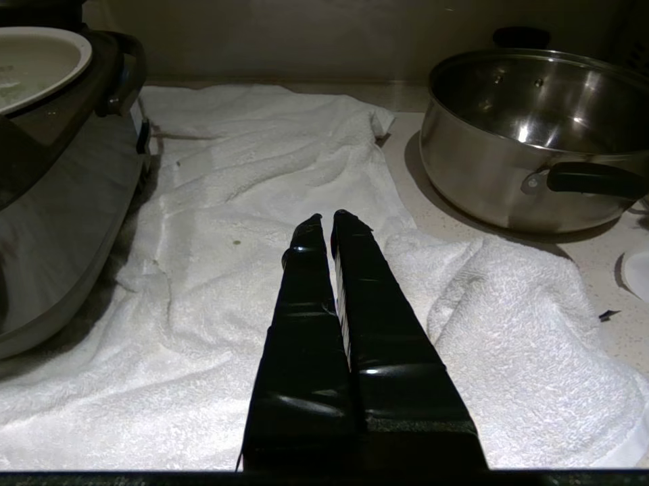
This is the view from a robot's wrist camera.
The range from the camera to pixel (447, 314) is 353 mm.
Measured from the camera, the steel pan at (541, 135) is 574 mm away.
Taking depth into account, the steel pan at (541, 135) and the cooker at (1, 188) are 582 mm apart.
